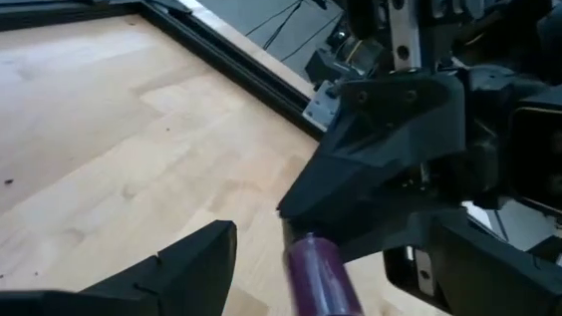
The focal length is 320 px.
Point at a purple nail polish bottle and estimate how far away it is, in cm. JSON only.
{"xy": [324, 290], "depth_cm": 7.9}
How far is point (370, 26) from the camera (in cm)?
14.8
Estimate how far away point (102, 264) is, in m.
0.21
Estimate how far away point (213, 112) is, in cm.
39.8
